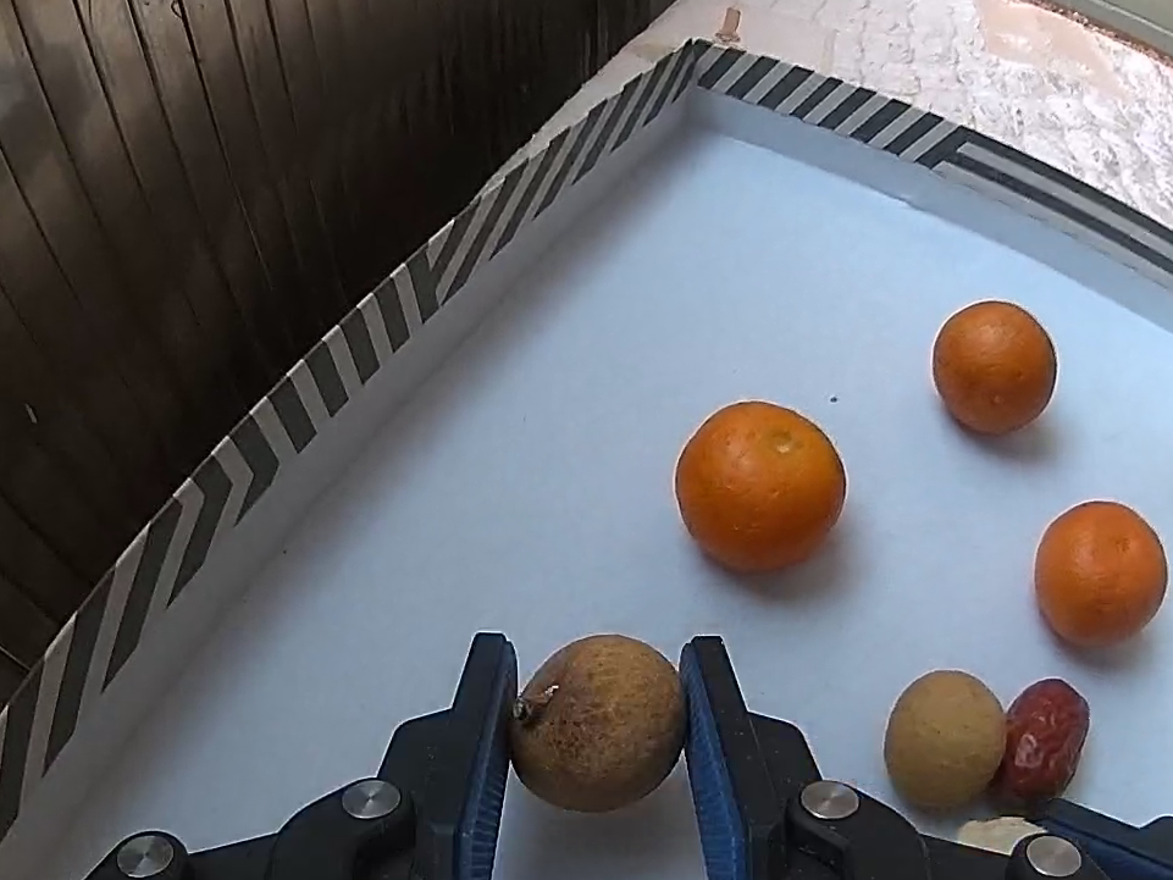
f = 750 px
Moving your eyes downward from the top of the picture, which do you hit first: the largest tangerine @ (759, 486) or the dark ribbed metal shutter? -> the dark ribbed metal shutter
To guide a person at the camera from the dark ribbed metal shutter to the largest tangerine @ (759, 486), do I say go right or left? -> right
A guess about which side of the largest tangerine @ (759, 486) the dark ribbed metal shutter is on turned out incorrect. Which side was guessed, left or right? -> right
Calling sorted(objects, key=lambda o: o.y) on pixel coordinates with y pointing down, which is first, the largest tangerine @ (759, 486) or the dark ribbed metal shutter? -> the dark ribbed metal shutter
